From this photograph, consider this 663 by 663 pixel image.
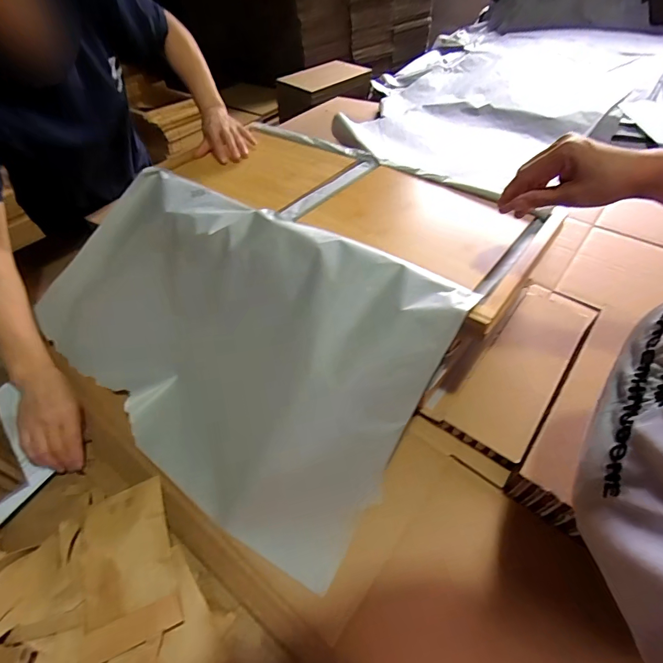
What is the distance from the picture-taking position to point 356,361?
0.46 m

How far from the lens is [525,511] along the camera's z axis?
482mm

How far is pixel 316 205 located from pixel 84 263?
1.395ft

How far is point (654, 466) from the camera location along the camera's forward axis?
0.24m

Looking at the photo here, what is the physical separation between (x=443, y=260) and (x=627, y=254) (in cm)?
50.6

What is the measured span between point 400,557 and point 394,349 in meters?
0.24

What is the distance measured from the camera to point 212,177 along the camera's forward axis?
0.74m

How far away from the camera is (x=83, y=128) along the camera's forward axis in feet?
2.29

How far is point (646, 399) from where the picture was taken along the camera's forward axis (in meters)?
0.28

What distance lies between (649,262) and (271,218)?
74.6cm

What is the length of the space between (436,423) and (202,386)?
0.34 metres

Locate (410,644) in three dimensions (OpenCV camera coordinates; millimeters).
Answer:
(79, 313, 388)

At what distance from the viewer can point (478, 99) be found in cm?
134.3

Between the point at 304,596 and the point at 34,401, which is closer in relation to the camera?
the point at 304,596

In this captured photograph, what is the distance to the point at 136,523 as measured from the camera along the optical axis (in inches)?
18.59

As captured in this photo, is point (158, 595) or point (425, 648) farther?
point (158, 595)

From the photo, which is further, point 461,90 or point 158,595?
point 461,90

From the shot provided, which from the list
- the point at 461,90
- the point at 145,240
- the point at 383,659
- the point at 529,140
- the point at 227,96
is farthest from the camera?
the point at 227,96

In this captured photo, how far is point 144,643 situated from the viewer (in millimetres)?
405

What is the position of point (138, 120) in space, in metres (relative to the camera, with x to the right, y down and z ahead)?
(-0.733, -0.801, 1.474)

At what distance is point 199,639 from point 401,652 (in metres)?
0.21

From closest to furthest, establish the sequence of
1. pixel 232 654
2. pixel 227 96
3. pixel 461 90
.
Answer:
pixel 232 654 → pixel 461 90 → pixel 227 96

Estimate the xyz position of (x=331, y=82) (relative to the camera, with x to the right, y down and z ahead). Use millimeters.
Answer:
(1, -1149, 1790)
